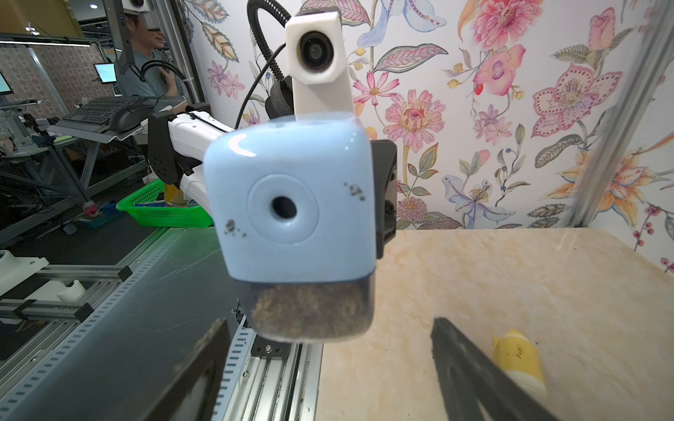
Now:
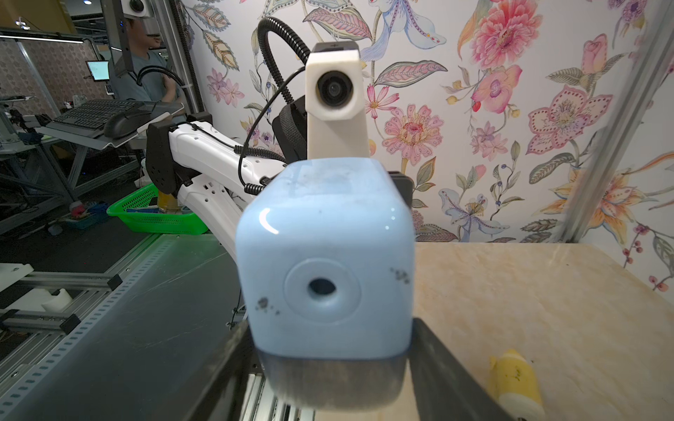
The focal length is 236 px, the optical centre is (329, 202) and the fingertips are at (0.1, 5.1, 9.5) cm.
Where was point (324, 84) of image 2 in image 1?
[305, 46]
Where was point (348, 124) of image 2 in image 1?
[332, 89]
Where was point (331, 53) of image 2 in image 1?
[311, 15]
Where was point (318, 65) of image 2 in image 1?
[297, 25]
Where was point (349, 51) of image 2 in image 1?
[328, 13]
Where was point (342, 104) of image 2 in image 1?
[324, 67]
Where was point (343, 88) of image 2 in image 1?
[324, 50]
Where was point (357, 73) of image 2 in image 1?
[335, 34]
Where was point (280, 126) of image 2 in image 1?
[271, 103]
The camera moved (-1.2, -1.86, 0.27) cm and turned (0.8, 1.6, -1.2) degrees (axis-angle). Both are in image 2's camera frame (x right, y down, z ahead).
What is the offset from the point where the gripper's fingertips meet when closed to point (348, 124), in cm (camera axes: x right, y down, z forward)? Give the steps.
In image 1: (332, 89)
Lens distortion: small, but non-square pixels can throw off triangulation
Estimated depth ~ 14.0 cm
Right of the camera ~ 1.1 cm
Down from the camera ~ -4.3 cm
Offset = (right, down, depth) - fingertips = (1.1, -4.3, 14.0) - (0.1, 5.1, 9.5) = (1.0, -9.4, 4.5) cm
Between the fingers? no
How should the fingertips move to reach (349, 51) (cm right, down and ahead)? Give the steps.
In image 1: (328, 13)
Lens distortion: small, but non-square pixels can throw off triangulation
Estimated depth ~ 12.6 cm
Right of the camera ~ 1.1 cm
Down from the camera ~ -7.5 cm
Offset = (right, down, depth) - fingertips = (1.1, -7.5, 12.6) - (0.1, 5.1, 9.5) = (1.0, -12.6, 3.1) cm
Between the fingers? no
